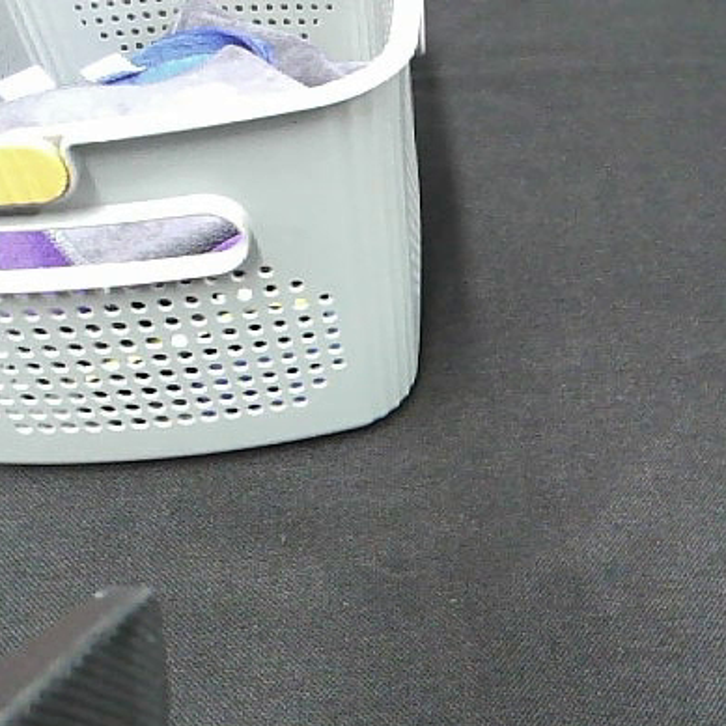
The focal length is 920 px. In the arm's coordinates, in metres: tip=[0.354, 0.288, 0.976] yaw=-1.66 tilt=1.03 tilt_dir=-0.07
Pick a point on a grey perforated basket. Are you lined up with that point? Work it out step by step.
Grey perforated basket: pixel (176, 355)
Going straight down, the gripper lands: below the image
Offset right in the image ≈ -0.125 m
Offset up in the image ≈ 0.194 m
Image right, in the arm's axes = (cos(yaw), sin(yaw)) = (cos(-1.66), sin(-1.66)) = (-0.089, -0.996)
Image up, in the arm's axes = (-sin(yaw), cos(yaw)) = (0.996, -0.089)
Move = offset right * image right + offset up * image up = -0.125 * (-0.089, -0.996) + 0.194 * (0.996, -0.089) = (0.204, 0.107) m
Goal = tip + move = (0.354, 0.288) + (0.204, 0.107) = (0.558, 0.395) m
Length of the move = sqrt(0.204^2 + 0.107^2) = 0.230 m
Lined up (within 0.02 m)? 0.230 >= 0.02, so no
